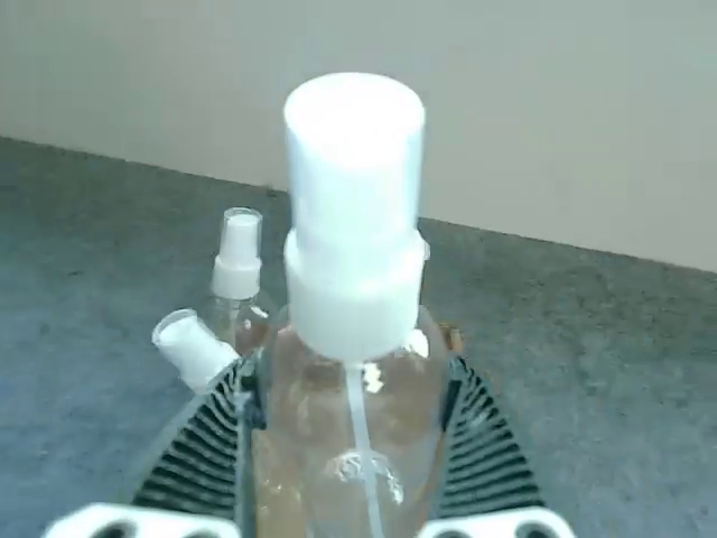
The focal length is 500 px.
How far into the scene is pixel (244, 235), counting from the camera? Report lengths in cm. Digits only.
Answer: 24.1
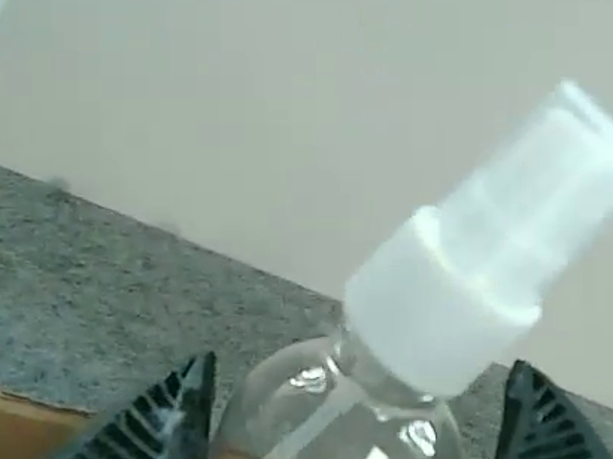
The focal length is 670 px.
How far into the scene is pixel (284, 176), counting from the camera? Report lengths in cm. Digits only.
Answer: 32.3
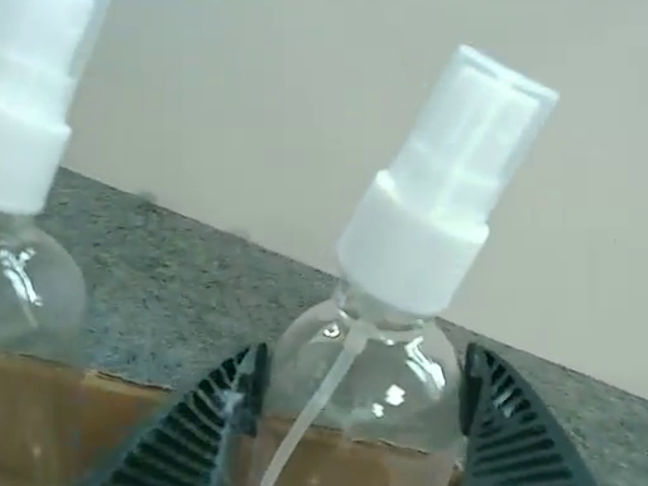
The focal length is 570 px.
How far into the scene is pixel (318, 215), counting from the camera? Report lengths in cm. Digits only.
Answer: 33.1
